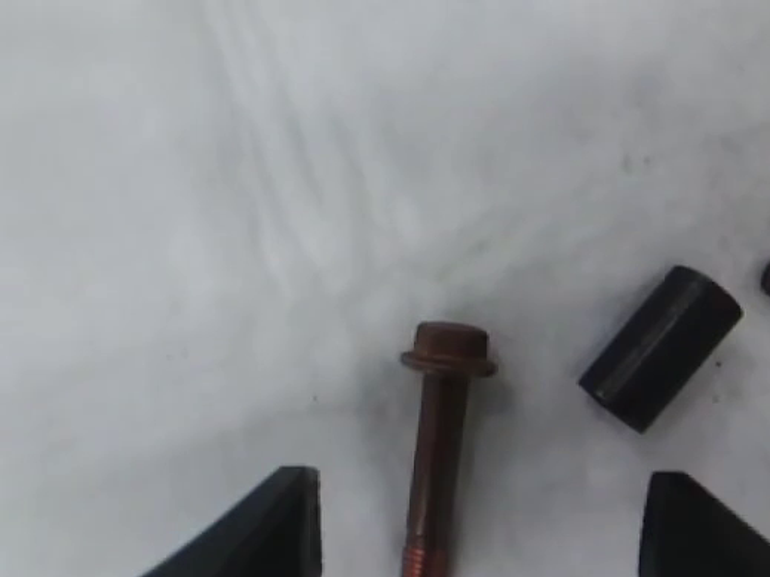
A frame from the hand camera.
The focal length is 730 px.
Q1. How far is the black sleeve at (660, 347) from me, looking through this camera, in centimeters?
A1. 15.4cm

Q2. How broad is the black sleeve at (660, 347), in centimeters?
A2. 1.7cm

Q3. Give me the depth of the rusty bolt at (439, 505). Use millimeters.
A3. 158mm

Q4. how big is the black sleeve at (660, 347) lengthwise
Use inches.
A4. 1.4in

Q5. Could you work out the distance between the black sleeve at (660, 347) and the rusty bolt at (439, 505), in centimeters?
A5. 5.8cm

